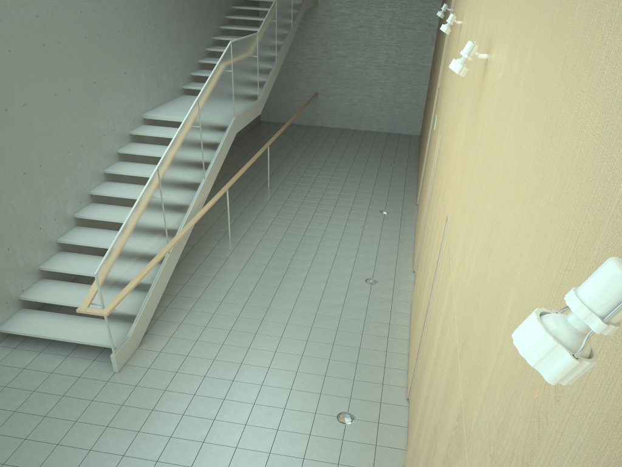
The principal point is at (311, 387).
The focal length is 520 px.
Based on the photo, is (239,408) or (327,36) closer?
(239,408)

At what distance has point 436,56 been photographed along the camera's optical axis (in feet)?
37.0

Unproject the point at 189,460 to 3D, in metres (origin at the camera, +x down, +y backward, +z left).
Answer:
(0.66, -4.70, 1.11)

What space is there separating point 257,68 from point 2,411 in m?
7.38

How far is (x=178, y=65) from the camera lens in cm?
945

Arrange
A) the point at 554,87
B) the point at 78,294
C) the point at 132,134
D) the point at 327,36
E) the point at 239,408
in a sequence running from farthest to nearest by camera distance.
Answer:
the point at 327,36, the point at 132,134, the point at 78,294, the point at 239,408, the point at 554,87

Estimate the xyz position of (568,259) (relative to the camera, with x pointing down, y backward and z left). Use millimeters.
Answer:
(-305, -1230, -614)

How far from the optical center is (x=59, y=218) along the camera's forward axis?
6.72m

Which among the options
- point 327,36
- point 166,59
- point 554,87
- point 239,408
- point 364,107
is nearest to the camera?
point 554,87

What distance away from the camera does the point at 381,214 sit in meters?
9.74

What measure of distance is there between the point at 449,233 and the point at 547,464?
3.00 metres

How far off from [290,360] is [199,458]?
176cm

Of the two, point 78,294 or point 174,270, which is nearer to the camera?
point 78,294

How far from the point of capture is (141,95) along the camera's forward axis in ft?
27.3

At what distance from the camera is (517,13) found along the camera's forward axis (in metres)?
2.36

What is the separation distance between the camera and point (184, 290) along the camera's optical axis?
7.13 metres

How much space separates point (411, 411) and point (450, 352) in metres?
2.24

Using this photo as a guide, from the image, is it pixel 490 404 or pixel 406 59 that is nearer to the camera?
pixel 490 404

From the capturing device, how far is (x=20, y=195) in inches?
235

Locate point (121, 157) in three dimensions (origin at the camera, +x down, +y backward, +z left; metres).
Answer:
(-3.58, -8.00, 2.93)

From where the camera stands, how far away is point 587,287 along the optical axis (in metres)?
0.71

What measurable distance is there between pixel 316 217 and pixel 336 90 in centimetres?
722

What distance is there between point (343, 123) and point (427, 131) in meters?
5.74
